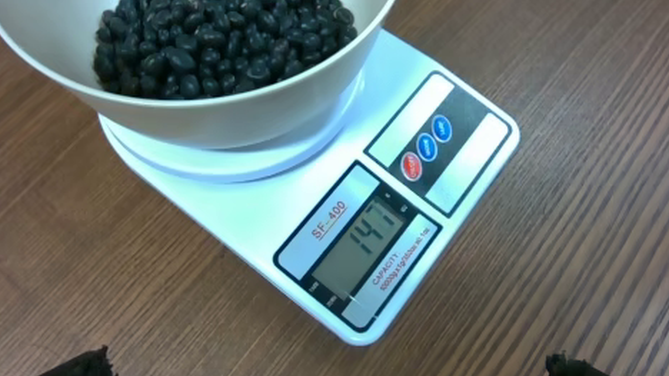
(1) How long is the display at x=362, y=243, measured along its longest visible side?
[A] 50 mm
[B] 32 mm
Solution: [A]
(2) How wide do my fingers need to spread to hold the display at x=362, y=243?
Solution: 19 mm
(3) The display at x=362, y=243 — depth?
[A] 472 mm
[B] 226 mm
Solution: [B]
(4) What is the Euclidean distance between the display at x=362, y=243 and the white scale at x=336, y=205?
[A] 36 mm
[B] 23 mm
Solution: [B]
